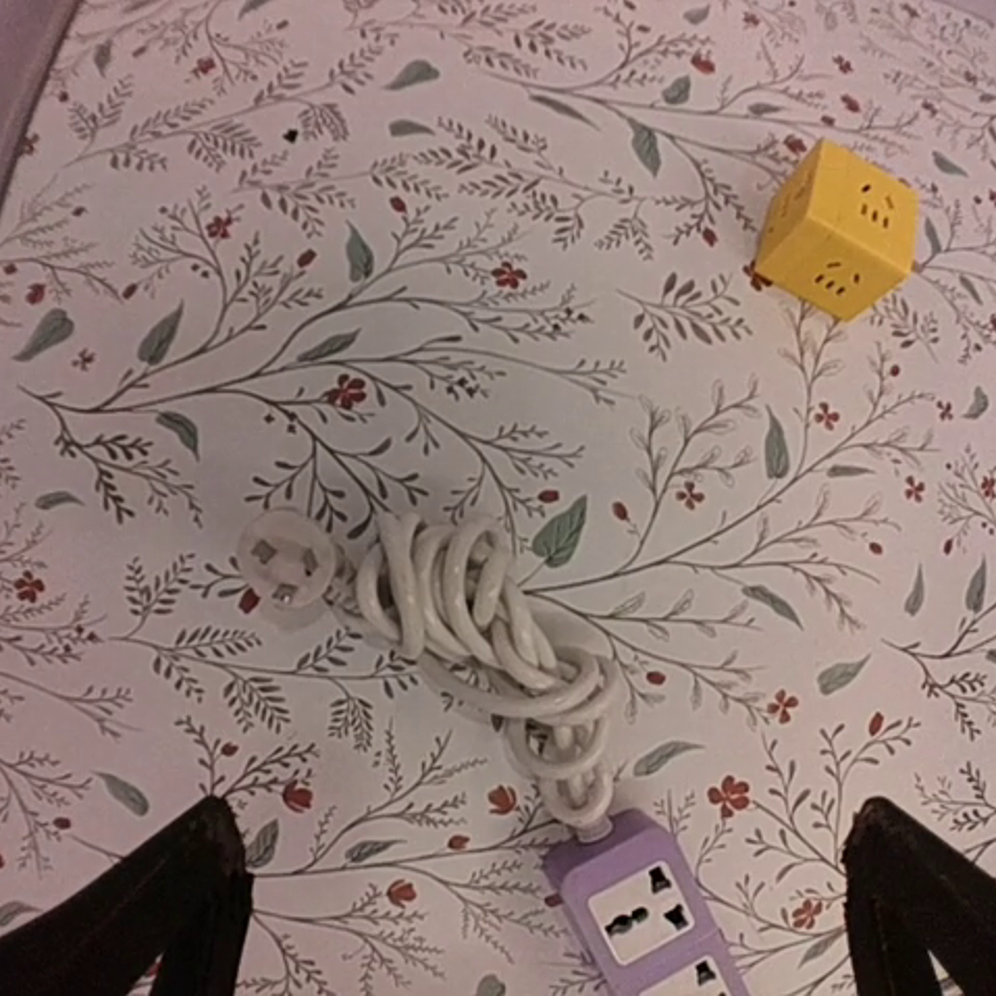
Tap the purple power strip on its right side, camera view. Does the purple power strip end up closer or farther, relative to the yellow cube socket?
Farther

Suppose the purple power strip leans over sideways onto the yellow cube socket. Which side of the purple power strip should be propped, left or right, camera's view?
Right

